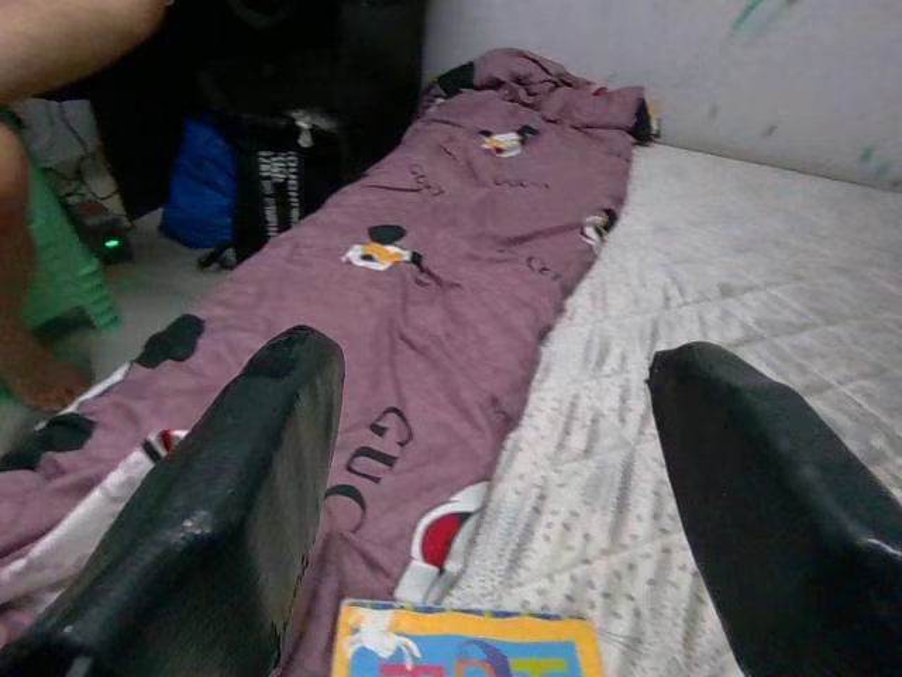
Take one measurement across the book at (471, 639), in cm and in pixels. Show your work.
Actual size ≈ 18.6 cm
Edges: (337, 639), (596, 639)
Size in pixels = 596 − 337 = 259 px
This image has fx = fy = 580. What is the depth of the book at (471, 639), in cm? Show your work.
Distance = focal length × actual size / size in pixels = 580 × 18.6 / 259 = 41.7 cm
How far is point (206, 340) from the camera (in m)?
0.623
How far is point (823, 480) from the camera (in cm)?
6.1
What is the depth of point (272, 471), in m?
0.065
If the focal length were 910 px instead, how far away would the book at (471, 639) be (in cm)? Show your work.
Distance = focal length × actual size / size in pixels = 910 × 18.6 / 259 = 65.4 cm
